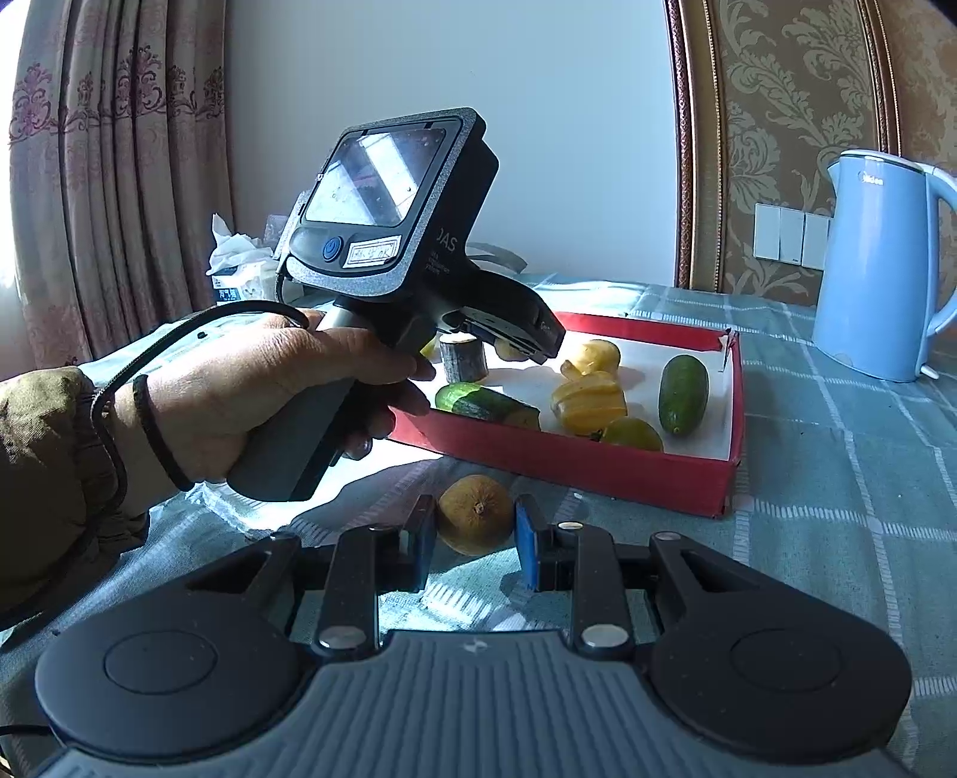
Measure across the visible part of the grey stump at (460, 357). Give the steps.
Real span: about 3.2 cm
Edges: (442, 361), (484, 354)
Span in pixels = sqrt((484 - 442)^2 + (361 - 354)^2) = 43 px
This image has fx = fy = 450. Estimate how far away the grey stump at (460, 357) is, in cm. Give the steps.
Depth = focal length * real span / span in pixels = 450 * 3.2 / 43 = 33.5 cm
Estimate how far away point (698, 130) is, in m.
0.536
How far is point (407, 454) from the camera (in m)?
0.266
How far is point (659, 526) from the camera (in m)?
0.195
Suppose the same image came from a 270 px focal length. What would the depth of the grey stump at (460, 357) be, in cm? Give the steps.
Depth = focal length * real span / span in pixels = 270 * 3.2 / 43 = 20.1 cm
